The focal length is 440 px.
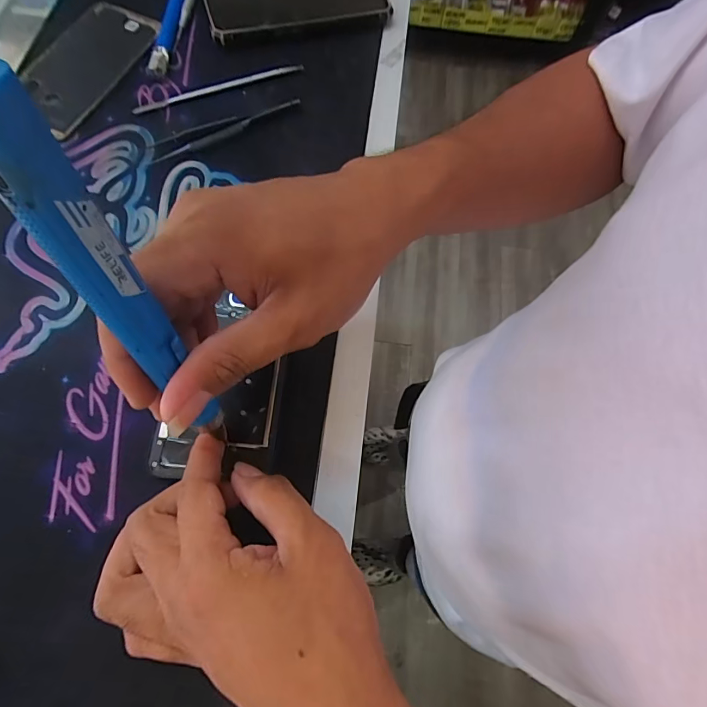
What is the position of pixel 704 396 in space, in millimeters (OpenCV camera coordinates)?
(117, 14, 145)

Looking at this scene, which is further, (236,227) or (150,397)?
(150,397)

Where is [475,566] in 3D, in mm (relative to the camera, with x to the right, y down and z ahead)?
(74, 129, 263)

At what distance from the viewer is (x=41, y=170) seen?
0.348 ft

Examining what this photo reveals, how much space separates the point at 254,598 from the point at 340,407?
12.7 cm

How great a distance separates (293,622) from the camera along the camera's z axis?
0.174m

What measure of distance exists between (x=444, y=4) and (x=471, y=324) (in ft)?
4.463

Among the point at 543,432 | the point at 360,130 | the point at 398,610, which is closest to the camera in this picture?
the point at 543,432

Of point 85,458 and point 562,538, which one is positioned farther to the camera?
point 85,458

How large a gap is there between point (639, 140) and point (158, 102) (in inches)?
14.09

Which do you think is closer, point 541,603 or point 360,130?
point 541,603

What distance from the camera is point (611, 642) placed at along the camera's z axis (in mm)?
161

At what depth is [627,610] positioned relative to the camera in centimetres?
15.5

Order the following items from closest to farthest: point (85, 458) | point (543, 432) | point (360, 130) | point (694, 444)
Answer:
1. point (694, 444)
2. point (543, 432)
3. point (85, 458)
4. point (360, 130)

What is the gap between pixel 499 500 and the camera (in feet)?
0.802

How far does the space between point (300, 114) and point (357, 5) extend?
0.183 m

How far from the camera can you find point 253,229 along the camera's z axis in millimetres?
164

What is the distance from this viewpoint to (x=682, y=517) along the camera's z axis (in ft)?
0.475

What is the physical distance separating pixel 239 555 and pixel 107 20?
0.476 meters

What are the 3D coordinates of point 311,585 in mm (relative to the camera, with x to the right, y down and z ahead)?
(-18, 97, 183)

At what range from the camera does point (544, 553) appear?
0.202 metres

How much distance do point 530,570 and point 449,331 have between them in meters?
1.274

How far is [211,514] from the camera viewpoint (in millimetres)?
200
